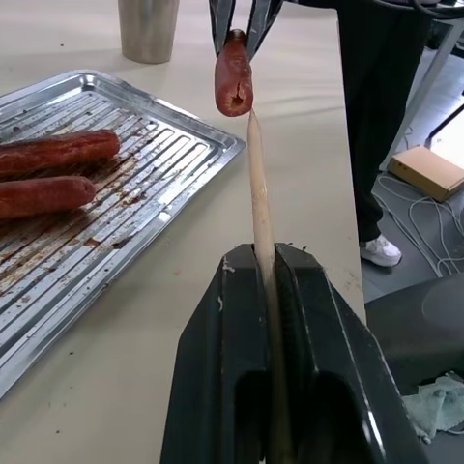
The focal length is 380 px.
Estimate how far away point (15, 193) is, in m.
0.169
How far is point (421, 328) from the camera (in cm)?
36.0
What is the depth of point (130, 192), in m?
0.210
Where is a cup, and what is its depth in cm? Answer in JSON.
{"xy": [148, 27], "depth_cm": 34.2}
